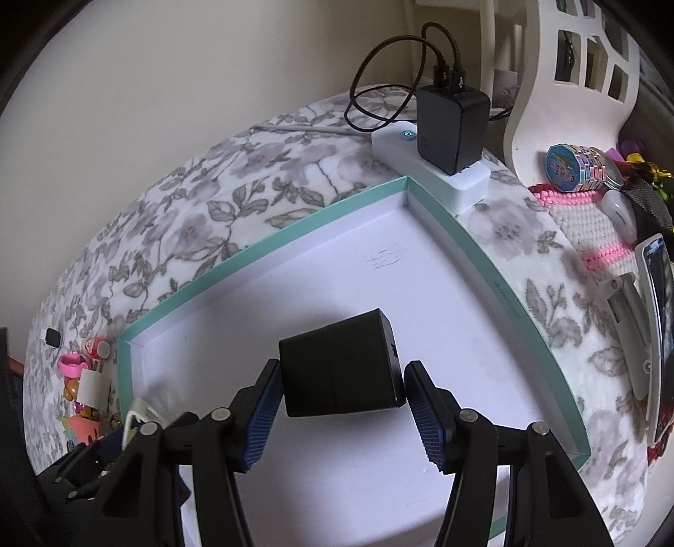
the black charger at <339, 368> distance from the spot at pixel <152, 284> ... 24.9cm
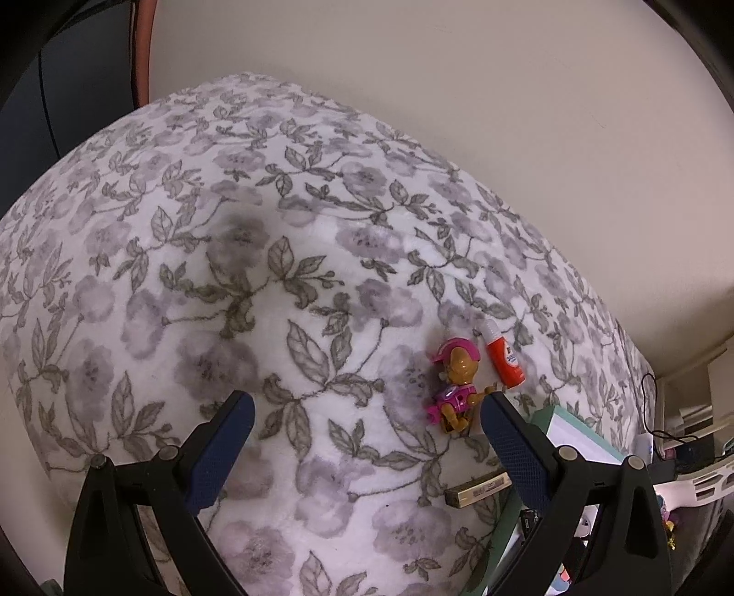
the floral bedcover at <285, 294> distance from the spot at pixel <302, 506> ... 17.5cm
